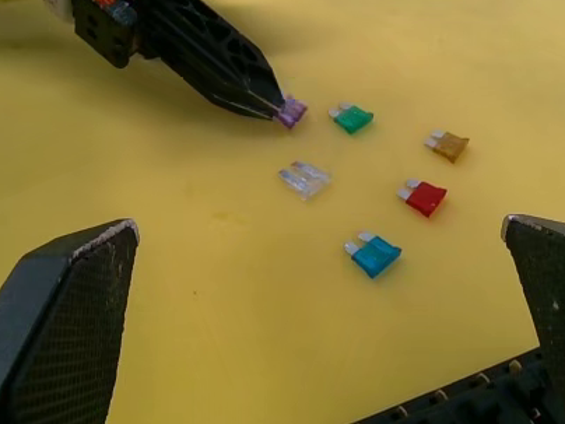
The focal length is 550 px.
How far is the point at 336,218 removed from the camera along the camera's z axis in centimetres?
24.8

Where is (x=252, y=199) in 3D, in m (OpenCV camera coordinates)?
(-0.014, -0.006, 0.247)

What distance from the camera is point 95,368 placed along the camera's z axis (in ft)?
0.268

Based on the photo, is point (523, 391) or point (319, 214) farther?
point (319, 214)

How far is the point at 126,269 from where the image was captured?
0.097 meters

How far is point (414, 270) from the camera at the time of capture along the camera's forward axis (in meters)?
0.236

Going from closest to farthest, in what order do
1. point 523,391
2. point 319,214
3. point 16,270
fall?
1. point 16,270
2. point 523,391
3. point 319,214

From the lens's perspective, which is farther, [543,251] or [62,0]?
[62,0]

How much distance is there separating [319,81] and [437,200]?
0.331 feet

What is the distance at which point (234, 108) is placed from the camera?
0.916 ft

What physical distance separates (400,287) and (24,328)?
184mm

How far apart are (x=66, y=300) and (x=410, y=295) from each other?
177 millimetres

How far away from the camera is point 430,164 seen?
0.283 metres

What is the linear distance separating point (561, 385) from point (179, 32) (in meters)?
0.224

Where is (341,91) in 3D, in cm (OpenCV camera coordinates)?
(3.3, -6.8, 31.1)

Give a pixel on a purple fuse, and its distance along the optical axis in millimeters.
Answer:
[291,111], 285 millimeters

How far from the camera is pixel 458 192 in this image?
272mm

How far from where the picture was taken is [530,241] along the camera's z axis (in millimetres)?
97
